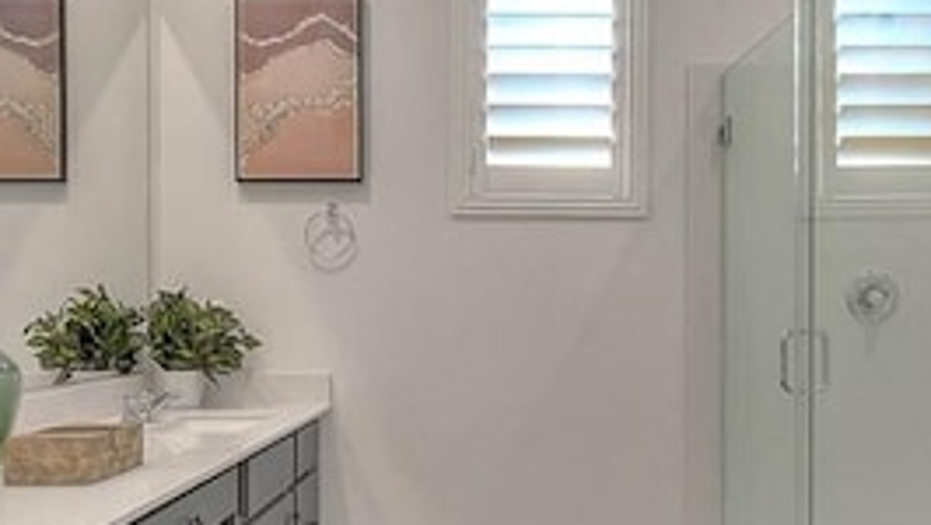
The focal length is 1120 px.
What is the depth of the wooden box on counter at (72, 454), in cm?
195.1
